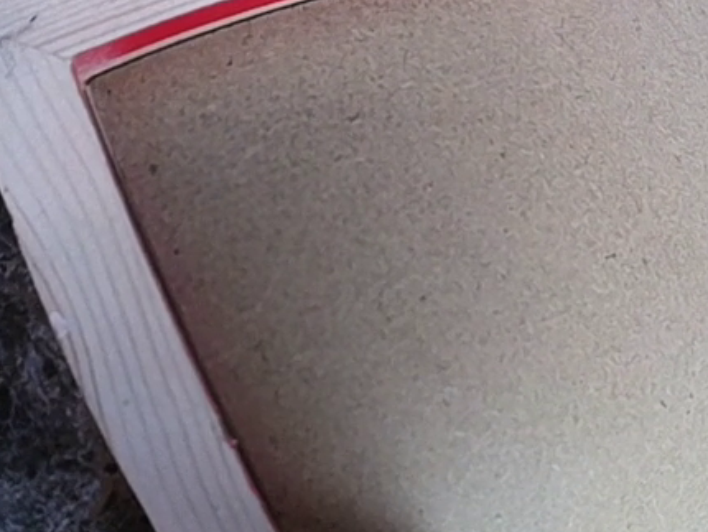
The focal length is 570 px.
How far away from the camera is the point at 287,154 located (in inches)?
3.42

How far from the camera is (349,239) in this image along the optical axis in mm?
89

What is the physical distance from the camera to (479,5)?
3.77 inches

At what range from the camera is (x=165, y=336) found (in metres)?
0.075

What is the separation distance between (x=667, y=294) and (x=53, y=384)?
118 mm

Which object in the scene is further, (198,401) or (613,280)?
(613,280)

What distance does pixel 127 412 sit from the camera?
0.072 m

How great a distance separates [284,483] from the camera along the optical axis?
86 millimetres

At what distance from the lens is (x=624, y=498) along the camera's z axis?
0.339 feet

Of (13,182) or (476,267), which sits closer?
(13,182)

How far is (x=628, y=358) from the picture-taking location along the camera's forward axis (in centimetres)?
10.3

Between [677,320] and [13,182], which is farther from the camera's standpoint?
[677,320]

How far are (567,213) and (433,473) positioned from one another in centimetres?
5.2

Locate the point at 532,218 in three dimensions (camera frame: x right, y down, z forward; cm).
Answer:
(3.2, -0.9, 9.7)

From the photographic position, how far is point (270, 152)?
8.6cm

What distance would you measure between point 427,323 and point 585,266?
0.111ft

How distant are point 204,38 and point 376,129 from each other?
0.103 ft

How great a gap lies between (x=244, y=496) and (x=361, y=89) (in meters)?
0.066

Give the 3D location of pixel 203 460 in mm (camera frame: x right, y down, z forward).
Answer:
(-21, 27, 75)

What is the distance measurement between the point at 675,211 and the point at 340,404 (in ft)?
0.265

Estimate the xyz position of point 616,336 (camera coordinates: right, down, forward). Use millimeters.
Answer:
(52, 13, 102)
